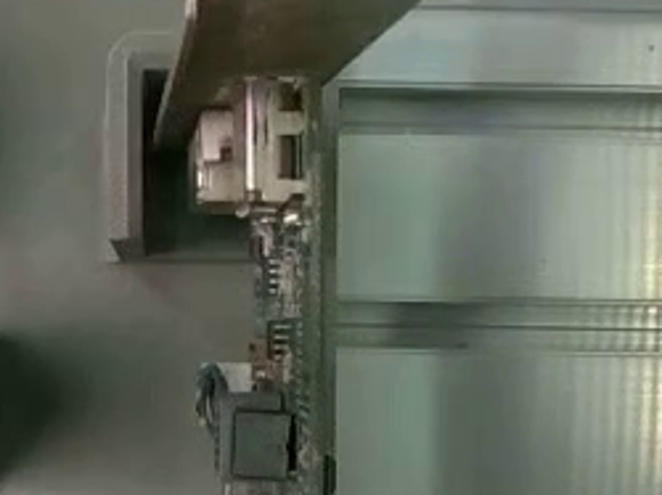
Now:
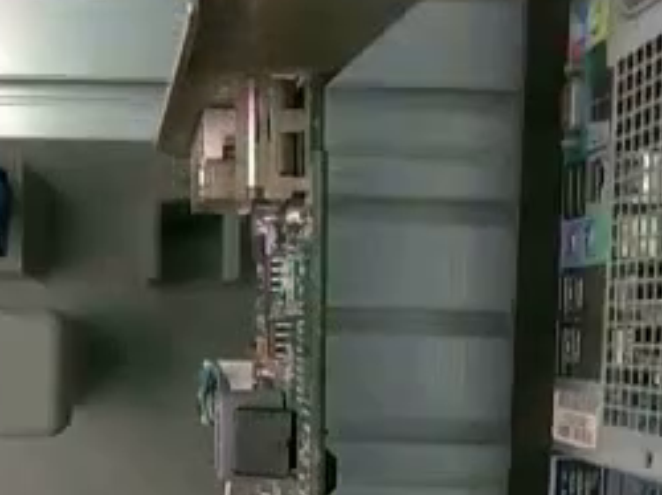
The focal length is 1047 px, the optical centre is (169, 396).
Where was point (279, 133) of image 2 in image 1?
moved
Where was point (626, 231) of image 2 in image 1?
out of view
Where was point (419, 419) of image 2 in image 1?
out of view
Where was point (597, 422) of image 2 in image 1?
out of view
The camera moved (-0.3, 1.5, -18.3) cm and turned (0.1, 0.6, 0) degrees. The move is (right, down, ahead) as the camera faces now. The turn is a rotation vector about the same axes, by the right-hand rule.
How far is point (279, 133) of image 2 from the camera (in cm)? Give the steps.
Same point in image 1: it moved, so can't triangulate
Estimated depth ~ 12.2 cm
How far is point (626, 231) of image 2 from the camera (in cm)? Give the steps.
Same point in image 1: out of view, so can't triangulate
Estimated depth ~ 30.7 cm
